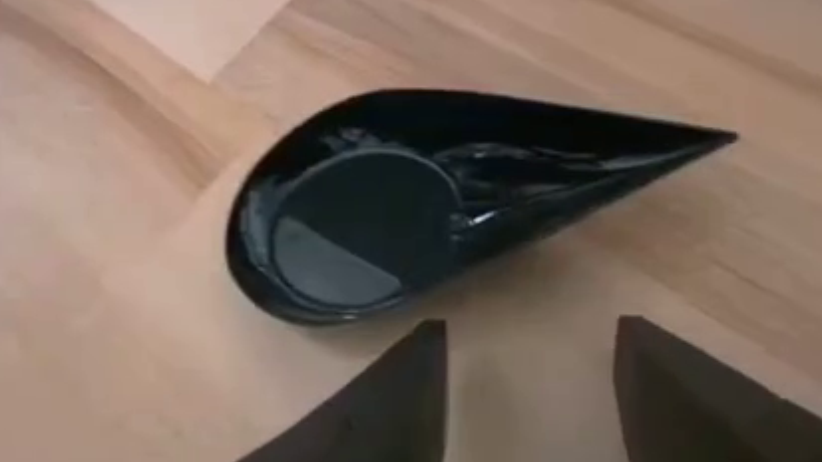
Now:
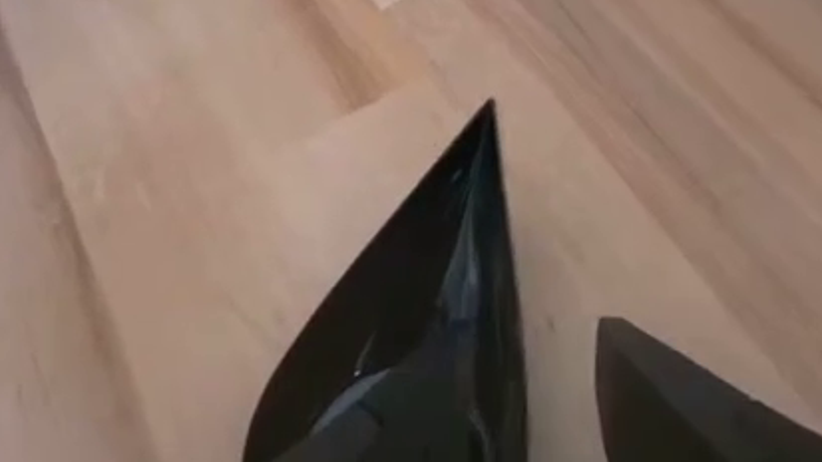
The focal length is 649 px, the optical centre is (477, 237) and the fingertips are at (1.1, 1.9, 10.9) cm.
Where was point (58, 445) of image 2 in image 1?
out of view
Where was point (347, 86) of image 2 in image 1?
[191, 170]
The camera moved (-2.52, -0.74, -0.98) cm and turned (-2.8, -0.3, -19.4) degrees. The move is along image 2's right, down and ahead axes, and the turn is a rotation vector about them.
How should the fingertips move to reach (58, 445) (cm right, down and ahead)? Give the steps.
Same point in image 1: out of view, so can't triangulate
Depth ≈ 13.2 cm
Right of the camera = (x − centre x) × depth ÷ focal length = (58 − 477) × 13.2 ÷ 649 = -8.5 cm
Down from the camera = (y − centre y) × depth ÷ focal length = (445 − 237) × 13.2 ÷ 649 = 4.2 cm
Offset = (right, down, depth) − fingertips = (-8.5, 4.2, 13.2) − (1.1, 1.9, 10.9) = (-9.6, 2.3, 2.3) cm
Is that point where the fingertips would close? no
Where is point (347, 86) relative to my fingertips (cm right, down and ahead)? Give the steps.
Same point in image 1: (191, 170)
Lens distortion: small
Corrected for the turn = (191, 170) rotated by (2.8, 0.3, 19.4) degrees = (236, 47)
Shift in x = 236 − 347 = -111 px
Pixels from centre = 236 − 477 = -241 px
Depth = (focal length × move right − pixels from centre × move ahead) ÷ shift = (649 × (-2.52) − (-241) × (-0.98)) ÷ (-111) = (-1635.48 − 236.18) ÷ (-111) = -1871.66 ÷ (-111) = 16.9 cm
Right of the camera = (x − centre x) × depth ÷ focal length = (347 − 477) × 16.9 ÷ 649 = -3.4 cm
Down from the camera = (y − centre y) × depth ÷ focal length = (86 − 237) × 16.9 ÷ 649 = -3.9 cm
Offset = (right, down, depth) − fingertips = (-3.4, -3.9, 16.9) − (1.1, 1.9, 10.9) = (-4.5, -5.8, 6.0) cm
Is that point where the fingertips would close? no
